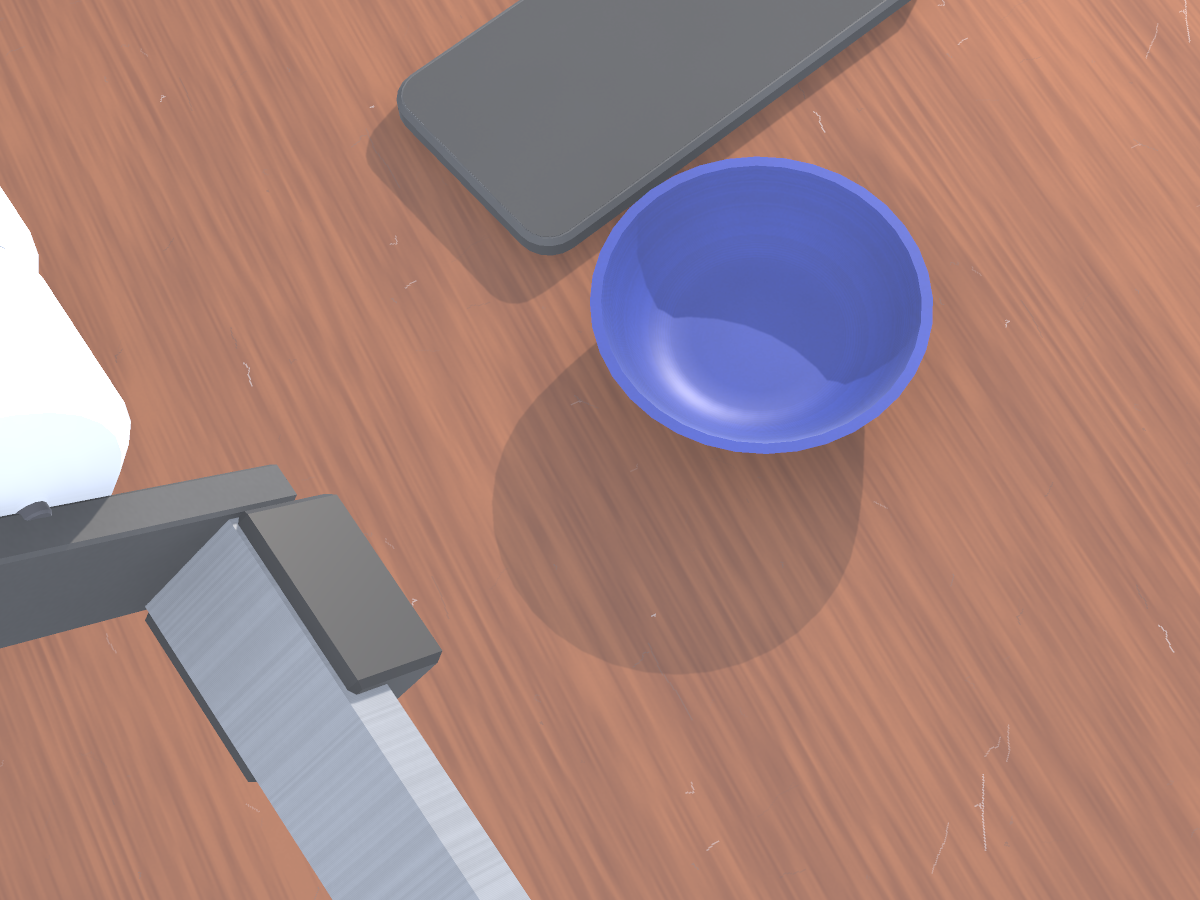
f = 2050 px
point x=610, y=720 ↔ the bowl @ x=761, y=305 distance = 0.125 metres
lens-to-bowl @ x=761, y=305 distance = 0.565 metres
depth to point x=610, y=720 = 0.518 metres
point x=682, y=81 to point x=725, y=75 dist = 0.013 metres
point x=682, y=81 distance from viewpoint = 0.594 metres
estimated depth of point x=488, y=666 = 0.525 metres
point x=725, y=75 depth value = 0.594 metres
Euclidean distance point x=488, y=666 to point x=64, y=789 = 0.110 metres
